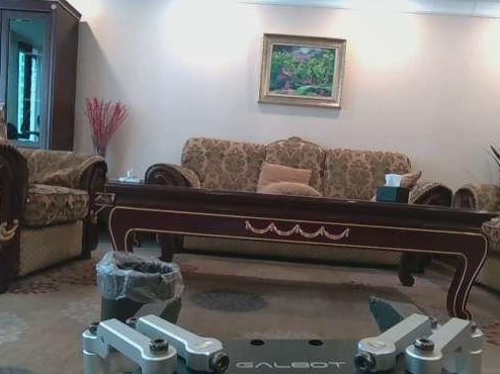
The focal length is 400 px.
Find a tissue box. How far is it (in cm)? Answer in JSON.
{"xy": [387, 193], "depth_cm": 204.5}
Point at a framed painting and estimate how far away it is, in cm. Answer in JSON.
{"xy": [304, 67], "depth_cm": 380.0}
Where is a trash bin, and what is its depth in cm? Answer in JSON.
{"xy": [135, 282], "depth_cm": 111.9}
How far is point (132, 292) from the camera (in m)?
1.110
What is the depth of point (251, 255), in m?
3.008
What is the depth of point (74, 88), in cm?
386.0
